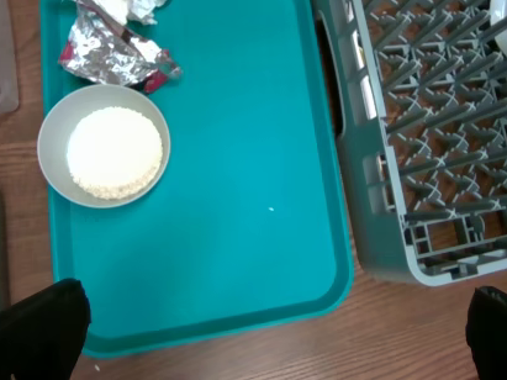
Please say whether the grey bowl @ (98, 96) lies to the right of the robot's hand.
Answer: nope
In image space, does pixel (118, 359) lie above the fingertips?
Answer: nope
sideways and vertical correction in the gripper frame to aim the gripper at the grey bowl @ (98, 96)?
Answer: left 18.0cm / down 4.8cm
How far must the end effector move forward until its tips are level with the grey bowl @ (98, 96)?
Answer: 31.4cm
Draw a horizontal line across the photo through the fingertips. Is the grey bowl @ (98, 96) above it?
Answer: yep
